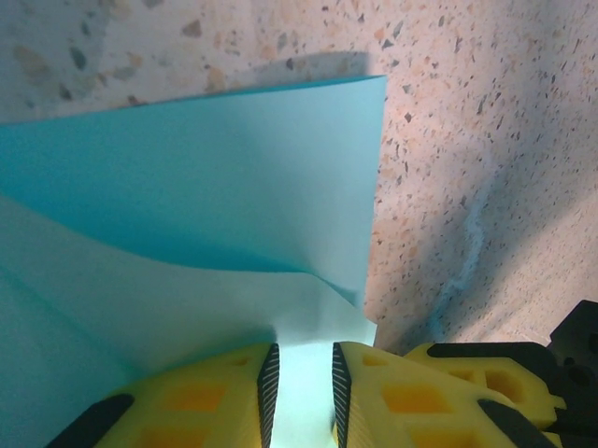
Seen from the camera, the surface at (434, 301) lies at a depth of 14.2 centimeters.
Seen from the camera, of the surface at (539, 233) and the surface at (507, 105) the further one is the surface at (539, 233).
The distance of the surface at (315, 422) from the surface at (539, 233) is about 15.6 centimeters.
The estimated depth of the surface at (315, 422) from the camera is 11.7 centimeters.
